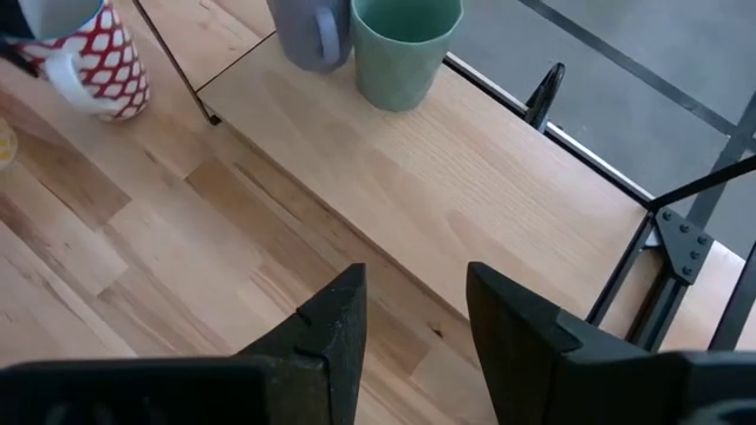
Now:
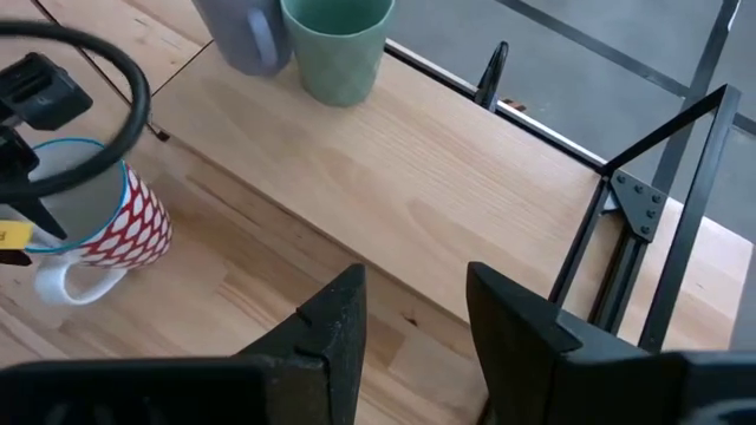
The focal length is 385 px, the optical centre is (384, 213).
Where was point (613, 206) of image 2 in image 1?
[655, 242]
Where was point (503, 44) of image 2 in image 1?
[560, 65]
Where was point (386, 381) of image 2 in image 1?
[408, 392]
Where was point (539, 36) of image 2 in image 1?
[585, 57]
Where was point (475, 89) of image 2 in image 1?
[525, 107]
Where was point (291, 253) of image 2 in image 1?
[325, 249]
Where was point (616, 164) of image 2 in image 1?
[664, 201]
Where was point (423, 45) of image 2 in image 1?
[466, 55]
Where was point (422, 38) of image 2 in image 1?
[466, 48]
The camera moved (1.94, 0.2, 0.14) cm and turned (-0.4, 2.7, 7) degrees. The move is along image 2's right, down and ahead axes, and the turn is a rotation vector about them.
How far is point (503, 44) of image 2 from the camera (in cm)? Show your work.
Same point in image 1: (560, 65)
Lens distortion: small
Corrected for the turn = (560, 65) rotated by (0.4, -2.7, -7) degrees = (520, 46)
Parallax in x = 520 - 503 = 17 px
Pixels from centre = 520 - 384 = 136 px
Depth = (focal length · move right - pixels from centre · move ahead) / parallax = (385 · 1.94 - 136 · 0.14) / 17 = (746.9 - 19.04) / 17 = 727.86 / 17 = 42.8 cm
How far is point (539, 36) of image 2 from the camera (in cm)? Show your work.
Same point in image 1: (585, 57)
Lens distortion: small
Corrected for the turn = (585, 57) rotated by (0.4, -2.7, -7) degrees = (543, 35)
Parallax in x = 543 - 539 = 4 px, too small to triangulate
Depth by eye ≈ 164.5 cm
